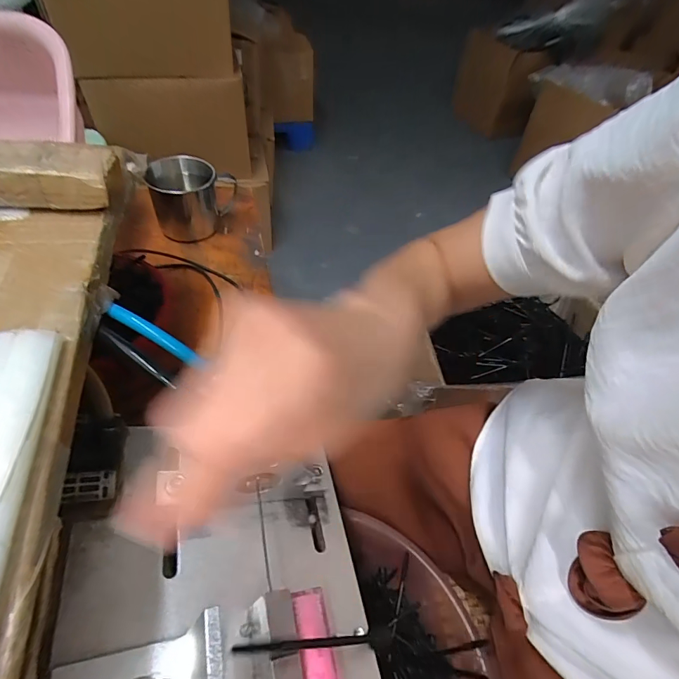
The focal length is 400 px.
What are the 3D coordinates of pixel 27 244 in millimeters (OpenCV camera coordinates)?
(-175, -53, 223)

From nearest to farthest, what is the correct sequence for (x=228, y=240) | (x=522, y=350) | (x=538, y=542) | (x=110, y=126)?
1. (x=538, y=542)
2. (x=228, y=240)
3. (x=522, y=350)
4. (x=110, y=126)

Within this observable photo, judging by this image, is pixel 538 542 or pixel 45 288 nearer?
pixel 45 288

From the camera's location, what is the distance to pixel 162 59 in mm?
1019

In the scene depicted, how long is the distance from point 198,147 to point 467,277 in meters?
1.191

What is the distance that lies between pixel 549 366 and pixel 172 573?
74.2 cm

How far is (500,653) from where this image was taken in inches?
14.70

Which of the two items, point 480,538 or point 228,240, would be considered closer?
point 480,538

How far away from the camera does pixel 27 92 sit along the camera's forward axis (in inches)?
15.60

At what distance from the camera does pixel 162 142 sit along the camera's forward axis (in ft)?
3.898

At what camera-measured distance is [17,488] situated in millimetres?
137

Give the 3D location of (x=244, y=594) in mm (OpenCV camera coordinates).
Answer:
(-53, 142, 222)

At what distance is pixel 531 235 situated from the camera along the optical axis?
0.846 feet

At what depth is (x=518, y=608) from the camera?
320 millimetres

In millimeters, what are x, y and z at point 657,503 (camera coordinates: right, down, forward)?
(178, 92, 222)

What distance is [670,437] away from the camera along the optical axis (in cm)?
19.8

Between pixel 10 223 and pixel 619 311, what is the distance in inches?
14.16

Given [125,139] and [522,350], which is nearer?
[522,350]

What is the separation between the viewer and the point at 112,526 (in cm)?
21.7

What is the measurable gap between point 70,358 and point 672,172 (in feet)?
0.957

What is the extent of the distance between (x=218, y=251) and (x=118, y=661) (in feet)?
1.238

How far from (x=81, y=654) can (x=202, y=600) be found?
0.055 meters

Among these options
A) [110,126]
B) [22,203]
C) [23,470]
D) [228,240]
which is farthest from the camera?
[110,126]
